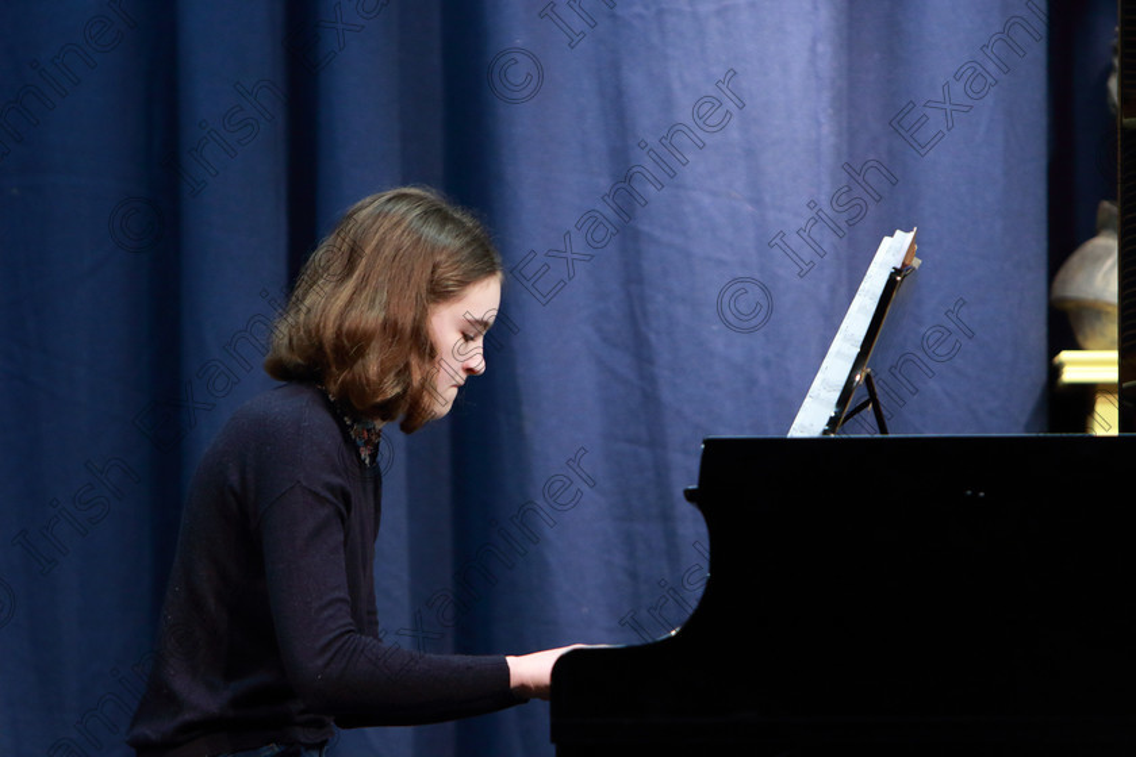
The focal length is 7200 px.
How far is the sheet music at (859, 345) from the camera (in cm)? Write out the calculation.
Endpoints: (916, 229), (815, 437)
Physical size: about 27.6 cm
Size in pixels = sqrt((916 - 815)^2 + (437 - 229)^2) = 231 px
Depth = focal length * physical size / size in pixels = 7200 * 27.6 / 231 = 860.3 cm
